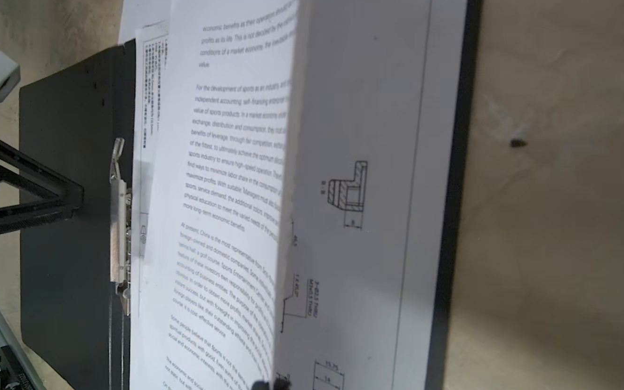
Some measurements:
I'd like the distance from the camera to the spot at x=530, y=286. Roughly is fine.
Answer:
0.12 metres
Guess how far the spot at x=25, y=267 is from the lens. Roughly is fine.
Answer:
0.35 metres
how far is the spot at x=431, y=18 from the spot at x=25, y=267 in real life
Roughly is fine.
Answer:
0.49 metres
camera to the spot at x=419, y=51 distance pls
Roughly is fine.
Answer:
0.14 metres
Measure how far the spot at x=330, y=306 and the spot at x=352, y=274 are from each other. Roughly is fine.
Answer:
0.02 metres
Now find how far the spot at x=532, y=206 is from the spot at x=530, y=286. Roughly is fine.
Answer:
0.03 metres
